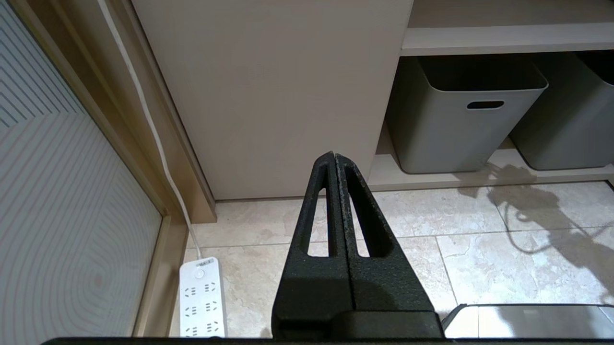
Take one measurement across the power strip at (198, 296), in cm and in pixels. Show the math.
True size: about 9.5 cm
Edge pixels: (180, 297), (223, 296)
Size in pixels = sqrt((223 - 180)^2 + (297 - 296)^2) = 43 px
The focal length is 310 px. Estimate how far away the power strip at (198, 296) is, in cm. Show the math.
Distance from the camera = focal length * true size / size in pixels = 310 * 9.5 / 43 = 68.5 cm
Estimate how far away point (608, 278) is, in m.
0.73
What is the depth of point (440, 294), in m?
0.71
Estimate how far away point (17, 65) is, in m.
0.34
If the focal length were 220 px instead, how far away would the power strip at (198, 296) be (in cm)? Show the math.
Distance from the camera = focal length * true size / size in pixels = 220 * 9.5 / 43 = 48.6 cm
